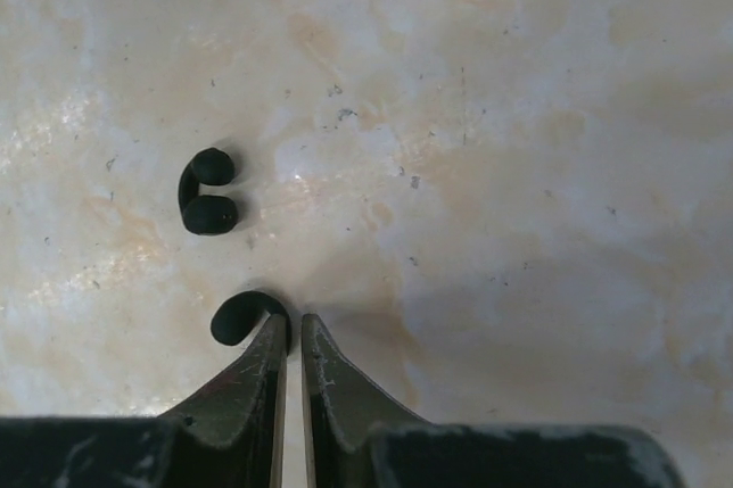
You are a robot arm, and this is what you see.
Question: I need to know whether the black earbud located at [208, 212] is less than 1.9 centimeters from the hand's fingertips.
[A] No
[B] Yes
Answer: A

